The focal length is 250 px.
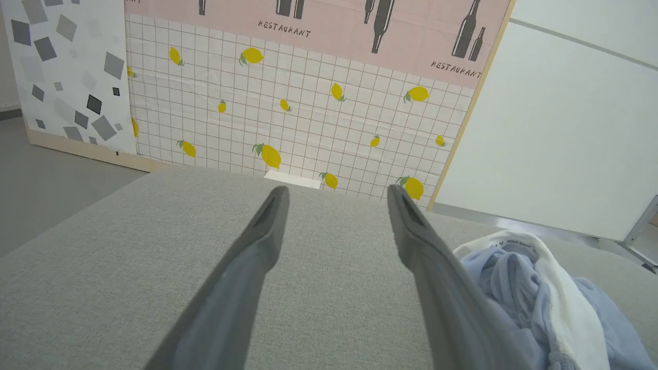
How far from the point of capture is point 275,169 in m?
1.052

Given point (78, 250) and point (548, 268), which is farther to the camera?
point (78, 250)

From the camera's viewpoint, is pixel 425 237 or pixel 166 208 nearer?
pixel 425 237

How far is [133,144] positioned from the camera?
1.067m

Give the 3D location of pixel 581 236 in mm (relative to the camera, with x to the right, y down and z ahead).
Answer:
(1363, 334, 1270)

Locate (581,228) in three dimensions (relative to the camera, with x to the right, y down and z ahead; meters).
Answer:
(1.333, 0.284, 1.244)

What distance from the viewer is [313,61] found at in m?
0.869

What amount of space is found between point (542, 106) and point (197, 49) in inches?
54.89

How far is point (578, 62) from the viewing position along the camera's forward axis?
3.131 ft

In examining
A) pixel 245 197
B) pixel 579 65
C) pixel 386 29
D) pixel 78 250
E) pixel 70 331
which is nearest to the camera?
pixel 70 331

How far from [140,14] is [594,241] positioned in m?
2.338

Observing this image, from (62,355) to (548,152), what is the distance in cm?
155.0

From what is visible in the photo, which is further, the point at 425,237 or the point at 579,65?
the point at 579,65

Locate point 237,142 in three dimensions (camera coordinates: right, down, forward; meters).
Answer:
(-0.362, -0.131, 1.017)

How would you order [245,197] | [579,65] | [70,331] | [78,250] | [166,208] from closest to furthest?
[70,331], [78,250], [166,208], [245,197], [579,65]

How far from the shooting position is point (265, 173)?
3.478 ft

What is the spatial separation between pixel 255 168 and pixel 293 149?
0.187 metres

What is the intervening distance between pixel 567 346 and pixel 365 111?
2.723 ft

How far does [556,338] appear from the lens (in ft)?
0.610

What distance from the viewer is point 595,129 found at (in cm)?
104.6

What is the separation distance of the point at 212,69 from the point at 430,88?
78.3 centimetres

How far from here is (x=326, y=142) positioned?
38.73 inches

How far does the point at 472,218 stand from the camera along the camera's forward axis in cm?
126.4
